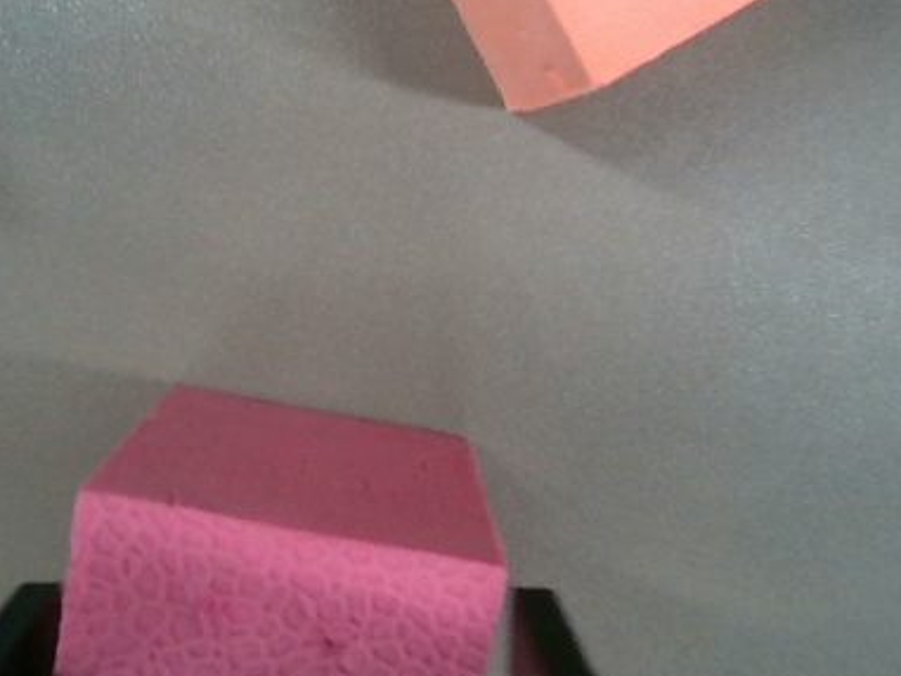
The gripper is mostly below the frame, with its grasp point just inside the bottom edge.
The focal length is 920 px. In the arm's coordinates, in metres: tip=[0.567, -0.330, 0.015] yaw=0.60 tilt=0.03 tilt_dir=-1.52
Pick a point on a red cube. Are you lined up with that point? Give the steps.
Red cube: pixel (277, 660)
Where the gripper would land: (285, 651)
Error right in the picture ~ 0.002 m
Error up in the picture ~ 0.018 m
Picture right, in the arm's axes = (cos(yaw), sin(yaw)) = (cos(0.60), sin(0.60)) = (0.825, 0.565)
Picture up, in the arm's axes = (-sin(yaw), cos(yaw)) = (-0.565, 0.825)
Move = error right * picture right + error up * picture up = 0.002 * (0.825, 0.565) + 0.018 * (-0.565, 0.825) = (-0.009, 0.016) m
Goal = tip + move = (0.567, -0.330) + (-0.009, 0.016) = (0.558, -0.314) m
Distance to move = sqrt((-0.009)**2 + 0.016**2) = 0.018 m
Lined up (within 0.02 m)? 0.018 < 0.02, so yes
